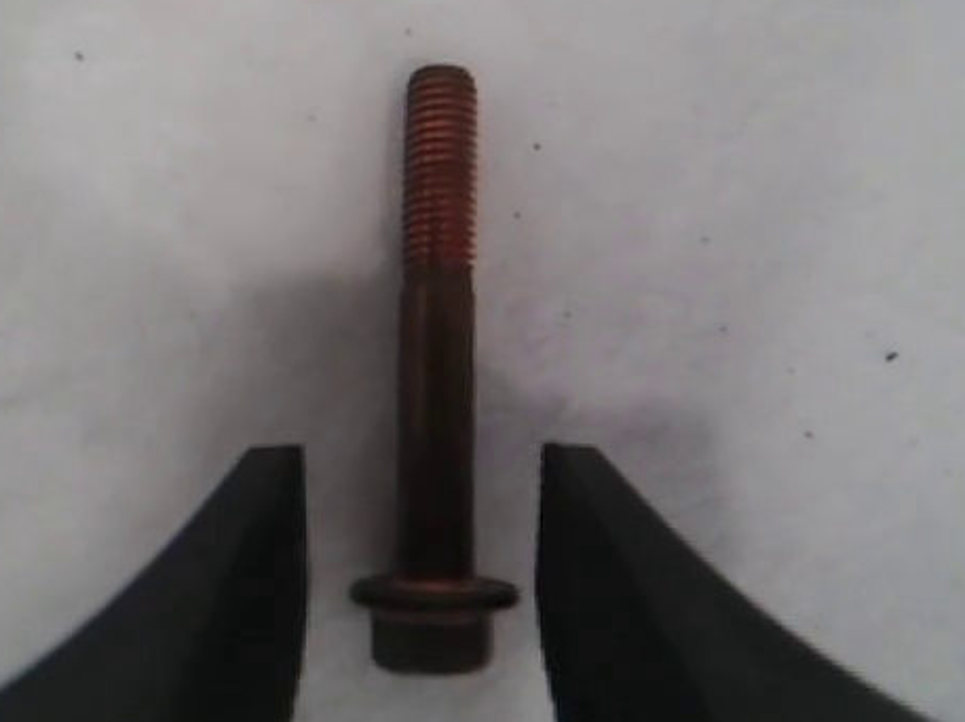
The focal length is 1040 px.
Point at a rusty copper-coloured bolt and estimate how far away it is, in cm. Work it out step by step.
Pixel: (431, 606)
Edge pixels: (433, 66), (433, 672)
Size in the image = 672 - 66 = 606 px
Real size ≈ 7.0 cm
Depth = focal length * real size / size in the image = 1040 * 7.0 / 606 = 12.0 cm
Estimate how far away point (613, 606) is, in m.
0.086
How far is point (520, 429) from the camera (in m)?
0.132
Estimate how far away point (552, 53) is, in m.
0.137
